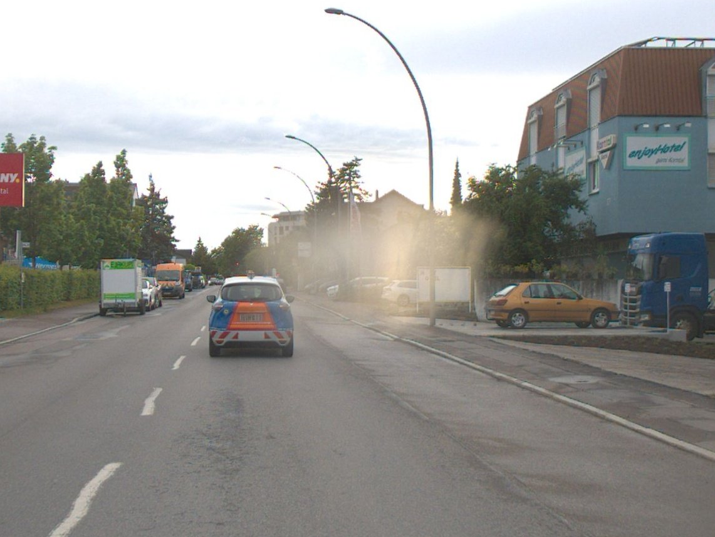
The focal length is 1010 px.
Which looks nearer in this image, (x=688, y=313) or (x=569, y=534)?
(x=569, y=534)

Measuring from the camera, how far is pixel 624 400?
13.4 meters

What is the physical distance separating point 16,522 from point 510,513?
10.6 ft

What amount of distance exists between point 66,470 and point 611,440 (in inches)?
210

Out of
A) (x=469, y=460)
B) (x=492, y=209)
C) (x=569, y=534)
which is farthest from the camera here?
(x=492, y=209)

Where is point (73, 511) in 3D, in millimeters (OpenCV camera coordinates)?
(-1907, 1557, 6670)

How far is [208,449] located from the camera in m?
9.19

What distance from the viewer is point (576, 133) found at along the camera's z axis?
50.0m

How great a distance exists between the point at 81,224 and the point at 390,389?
41977 millimetres

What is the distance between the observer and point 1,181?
38.9m

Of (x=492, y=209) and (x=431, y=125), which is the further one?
(x=492, y=209)

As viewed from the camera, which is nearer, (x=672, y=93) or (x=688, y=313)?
(x=688, y=313)

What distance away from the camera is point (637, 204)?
147 feet

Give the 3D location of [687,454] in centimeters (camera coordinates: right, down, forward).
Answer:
(312, 168, 985)

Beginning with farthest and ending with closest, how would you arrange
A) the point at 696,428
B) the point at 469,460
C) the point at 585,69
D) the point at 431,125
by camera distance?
the point at 585,69, the point at 431,125, the point at 696,428, the point at 469,460

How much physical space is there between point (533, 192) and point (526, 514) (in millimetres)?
40113

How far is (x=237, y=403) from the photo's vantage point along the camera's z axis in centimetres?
1241

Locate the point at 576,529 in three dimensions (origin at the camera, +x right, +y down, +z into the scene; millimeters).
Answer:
(1366, 1559, 6451)

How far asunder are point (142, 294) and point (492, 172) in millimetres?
16746

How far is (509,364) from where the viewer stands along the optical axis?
62.1 feet

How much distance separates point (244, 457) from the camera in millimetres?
8708

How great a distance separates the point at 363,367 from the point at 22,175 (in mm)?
25739

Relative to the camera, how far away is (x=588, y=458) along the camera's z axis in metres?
9.14
